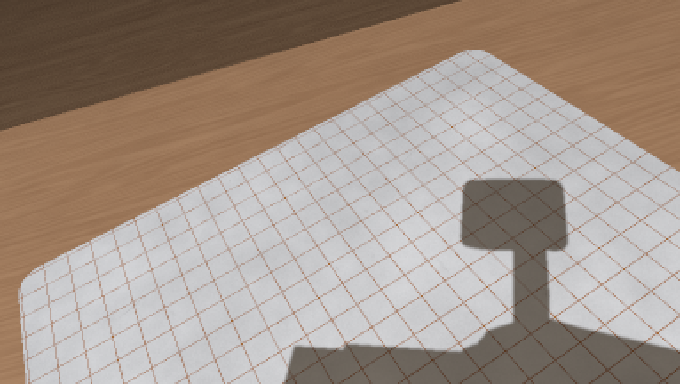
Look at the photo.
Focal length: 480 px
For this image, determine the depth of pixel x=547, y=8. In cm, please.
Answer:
37.1cm
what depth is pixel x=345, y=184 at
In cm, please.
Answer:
28.7cm
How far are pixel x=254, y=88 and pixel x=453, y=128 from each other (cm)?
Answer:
15.8cm
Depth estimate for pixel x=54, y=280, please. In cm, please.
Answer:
27.8cm
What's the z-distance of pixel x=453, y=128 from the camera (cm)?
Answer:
30.1cm
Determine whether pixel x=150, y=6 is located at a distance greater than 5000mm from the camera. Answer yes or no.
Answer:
no
